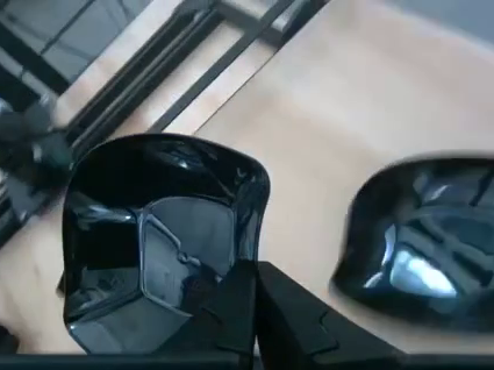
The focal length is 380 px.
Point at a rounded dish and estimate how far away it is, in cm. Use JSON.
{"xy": [457, 243], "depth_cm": 17.4}
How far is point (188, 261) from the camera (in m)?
0.123
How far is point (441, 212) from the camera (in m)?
0.181
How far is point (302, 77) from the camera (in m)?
0.279
